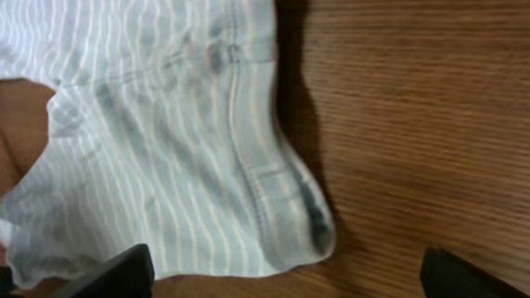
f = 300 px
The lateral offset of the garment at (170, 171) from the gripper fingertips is 6.5 centimetres left.
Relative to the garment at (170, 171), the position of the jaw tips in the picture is lower.
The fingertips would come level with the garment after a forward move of 6.7 centimetres.
